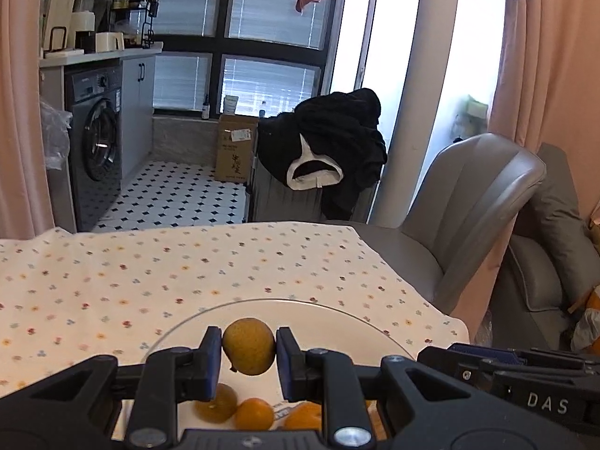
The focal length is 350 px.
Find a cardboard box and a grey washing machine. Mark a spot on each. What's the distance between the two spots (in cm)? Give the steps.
Cardboard box: at (234, 150), depth ≈ 230.4 cm
Grey washing machine: at (98, 145), depth ≈ 159.8 cm
Gap in the image plane ≈ 68.1 cm
Depth gap = 230.4 − 159.8 = 70.6 cm
Straight-line distance = √(gap in the image plane² + depth gap²) = √(68.1² + 70.6²) = 98.1 cm
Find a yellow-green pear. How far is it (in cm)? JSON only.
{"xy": [249, 346], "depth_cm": 12.9}
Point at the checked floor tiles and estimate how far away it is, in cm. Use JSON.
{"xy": [179, 197], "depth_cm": 213.9}
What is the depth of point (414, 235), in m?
1.118
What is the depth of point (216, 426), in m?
0.204
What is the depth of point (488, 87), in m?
0.909
